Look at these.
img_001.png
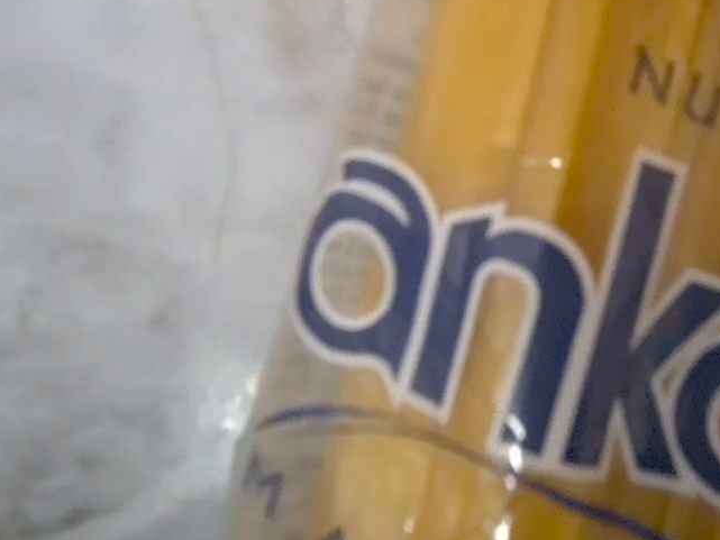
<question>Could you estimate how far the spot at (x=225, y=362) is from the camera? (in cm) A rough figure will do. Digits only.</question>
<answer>10</answer>
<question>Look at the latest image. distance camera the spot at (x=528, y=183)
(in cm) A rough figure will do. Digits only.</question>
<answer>6</answer>
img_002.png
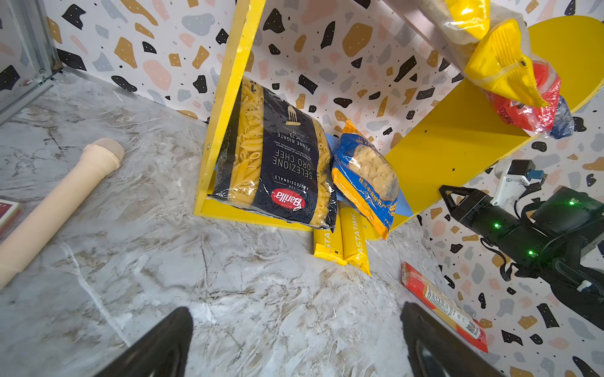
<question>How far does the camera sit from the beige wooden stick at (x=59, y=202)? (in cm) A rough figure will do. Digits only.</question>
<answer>29</answer>
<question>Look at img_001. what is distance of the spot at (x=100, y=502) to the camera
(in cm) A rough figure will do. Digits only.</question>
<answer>11</answer>
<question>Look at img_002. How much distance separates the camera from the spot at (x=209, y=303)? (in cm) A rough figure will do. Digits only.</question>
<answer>35</answer>
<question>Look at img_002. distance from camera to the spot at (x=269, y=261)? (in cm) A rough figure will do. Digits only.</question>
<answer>44</answer>
